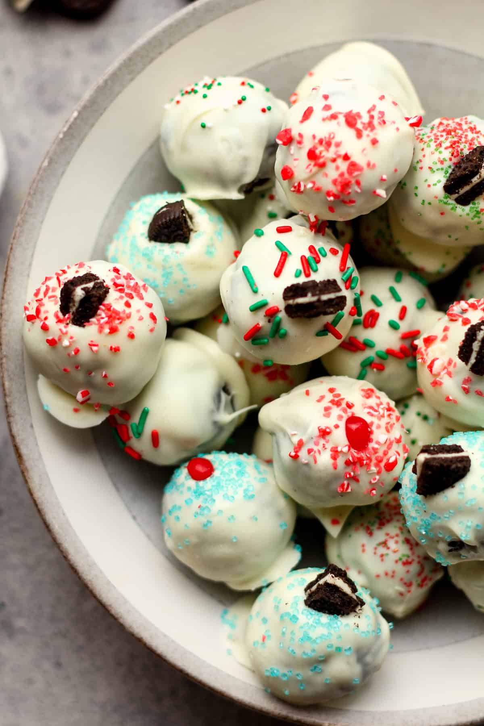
> will need to grip the truffle with red and green sprinkles seen at (291, 292), how wide is it
Answer in m.
0.036 meters
> Planning a pinch grasp: is the truffle with red sprinkles seen at (94, 332) narrower than the 0.056 meters finger gap?
yes
> Could you tell me how long the chocolate cookie piece seen at (313, 298) is in the real world, in m?
0.015 meters
> I need the width of the white chocolate coated truffle seen at (334, 443). Answer in m.
0.035 meters
